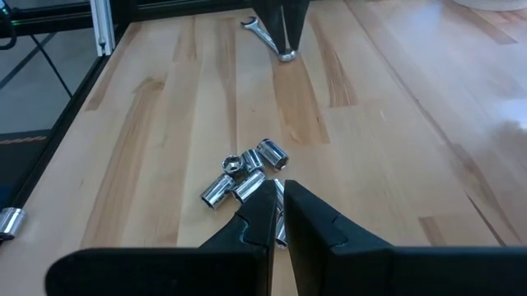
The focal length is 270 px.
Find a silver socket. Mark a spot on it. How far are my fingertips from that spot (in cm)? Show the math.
Where the fingertips would meet: at (288, 191), depth ≈ 10.9 cm
Silver socket: at (268, 148), depth ≈ 23.1 cm
Ahead = object depth − fingertip depth = 23.1 − 10.9 = 12.2 cm
Right of the fingertips ≈ -0.5 cm
Down from the fingertips ≈ -1.6 cm
Distance = √(ahead² + right² + down²) = √(12.2² + (-0.5)² + (-1.6)²) = 12.3 cm
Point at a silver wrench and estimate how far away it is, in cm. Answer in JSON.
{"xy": [251, 25], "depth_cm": 41.4}
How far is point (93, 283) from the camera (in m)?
0.035
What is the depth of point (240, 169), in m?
0.218
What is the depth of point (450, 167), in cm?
21.8
